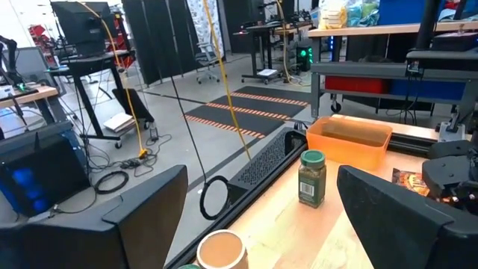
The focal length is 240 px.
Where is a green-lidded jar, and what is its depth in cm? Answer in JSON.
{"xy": [312, 170], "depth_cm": 44.5}
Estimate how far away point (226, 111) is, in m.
3.414
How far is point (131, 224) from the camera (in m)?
0.062
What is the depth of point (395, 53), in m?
2.147
